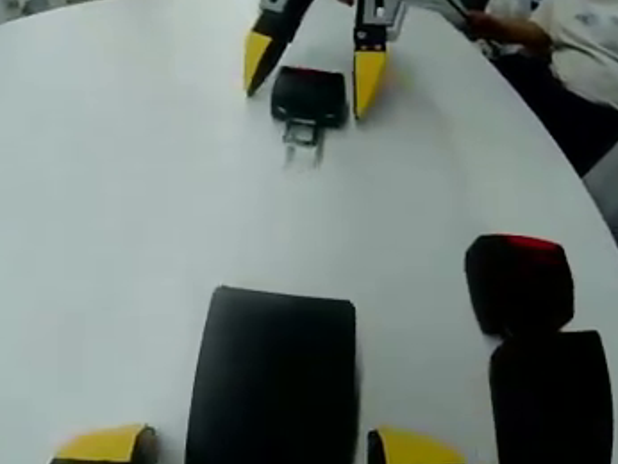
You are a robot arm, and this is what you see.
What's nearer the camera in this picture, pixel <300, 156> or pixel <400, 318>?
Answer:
pixel <400, 318>
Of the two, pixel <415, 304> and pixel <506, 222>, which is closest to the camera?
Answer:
pixel <415, 304>
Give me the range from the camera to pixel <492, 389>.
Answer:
0.140 m
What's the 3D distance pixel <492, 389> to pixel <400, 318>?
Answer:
0.053 m
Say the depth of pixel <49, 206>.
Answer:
0.183 m
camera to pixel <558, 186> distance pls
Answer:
0.251 m
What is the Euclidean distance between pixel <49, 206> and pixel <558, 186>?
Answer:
0.355 m
